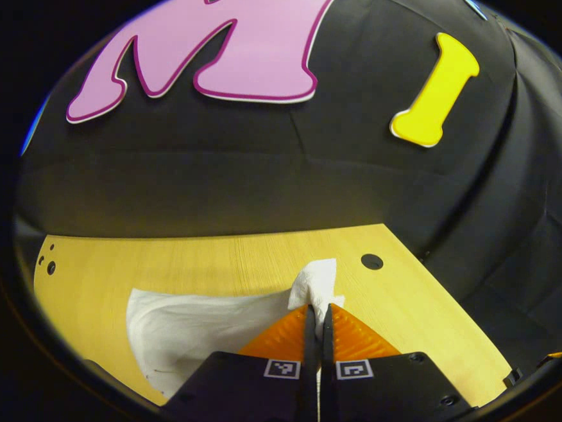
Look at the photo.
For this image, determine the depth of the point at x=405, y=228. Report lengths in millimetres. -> Depth: 567 mm.
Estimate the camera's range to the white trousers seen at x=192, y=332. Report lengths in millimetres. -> Maybe 225 mm.
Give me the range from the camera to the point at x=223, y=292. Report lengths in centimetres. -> The point at x=223, y=292 sits about 33.4 cm away.
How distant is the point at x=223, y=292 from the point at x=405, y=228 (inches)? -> That's roughly 22.2 in.
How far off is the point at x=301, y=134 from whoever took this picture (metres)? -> It's 0.265 m away.
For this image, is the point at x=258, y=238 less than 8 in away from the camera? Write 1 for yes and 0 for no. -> 0
